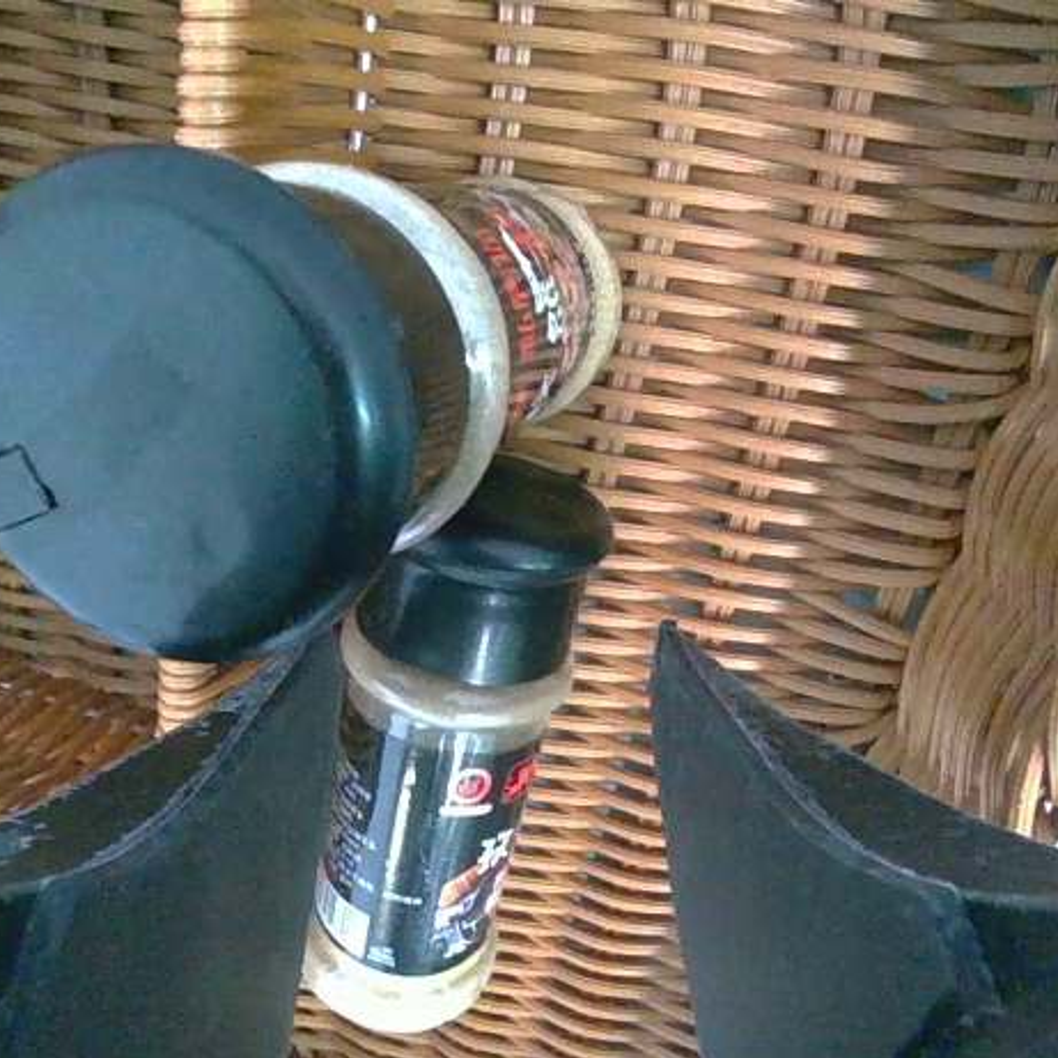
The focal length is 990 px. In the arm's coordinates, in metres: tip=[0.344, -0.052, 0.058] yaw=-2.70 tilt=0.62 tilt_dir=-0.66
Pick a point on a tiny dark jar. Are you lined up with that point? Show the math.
Tiny dark jar: pixel (441, 781)
Spot straight below the gripper: (497, 657)
Offset right in the image ≈ -0.009 m
Offset up in the image ≈ -0.024 m
Image right, in the arm's axes = (cos(yaw), sin(yaw)) = (cos(-2.70), sin(-2.70)) = (-0.904, -0.427)
Image up, in the arm's axes = (-sin(yaw), cos(yaw)) = (0.427, -0.904)
Move = offset right * image right + offset up * image up = -0.009 * (-0.904, -0.427) + (-0.024) * (0.427, -0.904) = (-0.002, 0.026) m
New position = tip + move = (0.344, -0.052) + (-0.002, 0.026) = (0.342, -0.026) m
Length of the move = sqrt((-0.002)^2 + 0.026^2) = 0.026 m
Lined up (within 0.02 m)? 0.026 >= 0.02, so no
